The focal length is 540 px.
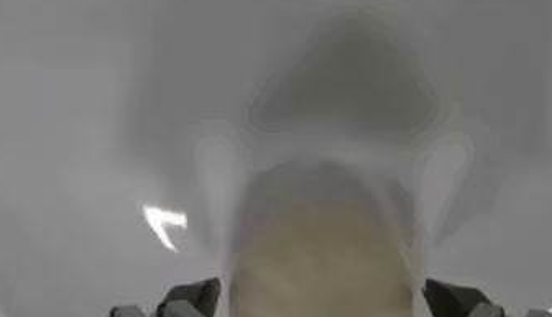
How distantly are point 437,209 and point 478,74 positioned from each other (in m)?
0.06

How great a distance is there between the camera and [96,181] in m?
0.24

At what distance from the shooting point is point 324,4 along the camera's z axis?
23.3cm

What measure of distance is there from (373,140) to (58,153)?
0.14 m

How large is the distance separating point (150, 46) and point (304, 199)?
0.10m

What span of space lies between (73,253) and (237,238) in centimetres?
7.4

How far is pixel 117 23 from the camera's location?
23.1cm

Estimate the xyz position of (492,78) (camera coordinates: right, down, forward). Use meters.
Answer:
(0.097, -0.036, 0.237)

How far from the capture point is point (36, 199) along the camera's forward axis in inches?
9.03

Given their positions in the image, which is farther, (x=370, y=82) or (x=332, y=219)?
(x=332, y=219)

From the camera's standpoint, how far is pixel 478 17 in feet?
0.77

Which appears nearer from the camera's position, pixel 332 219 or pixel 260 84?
pixel 260 84

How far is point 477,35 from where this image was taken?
23.5 centimetres

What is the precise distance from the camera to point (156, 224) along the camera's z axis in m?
0.24

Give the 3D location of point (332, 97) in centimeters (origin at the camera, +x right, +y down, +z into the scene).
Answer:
(2.5, -2.7, 23.9)

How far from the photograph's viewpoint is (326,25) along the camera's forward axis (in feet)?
0.77

